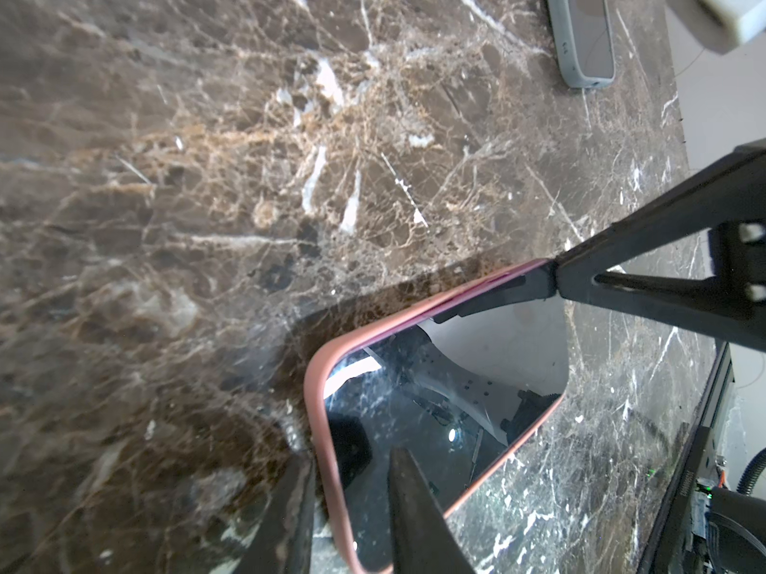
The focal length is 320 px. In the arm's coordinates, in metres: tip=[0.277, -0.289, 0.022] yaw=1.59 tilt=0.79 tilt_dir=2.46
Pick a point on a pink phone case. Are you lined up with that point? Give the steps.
Pink phone case: pixel (318, 397)
Where the gripper would land if it went straight down: (348, 473)
Error right in the picture ≈ -0.011 m
Error up in the picture ≈ 0.021 m
Picture right, in the arm's axes = (cos(yaw), sin(yaw)) = (cos(1.59), sin(1.59)) = (-0.019, 1.000)
Picture up, in the arm's axes = (-sin(yaw), cos(yaw)) = (-1.000, -0.019)
Move = error right × picture right + error up × picture up = -0.011 × (-0.019, 1.000) + 0.021 × (-1.000, -0.019) = (-0.021, -0.011) m
Goal = tip + move = (0.277, -0.289) + (-0.021, -0.011) = (0.256, -0.300) m
Distance to move = √((-0.021)² + (-0.011)²) = 0.024 m
Lined up (within 0.02 m)? 0.024 ≥ 0.02, so no
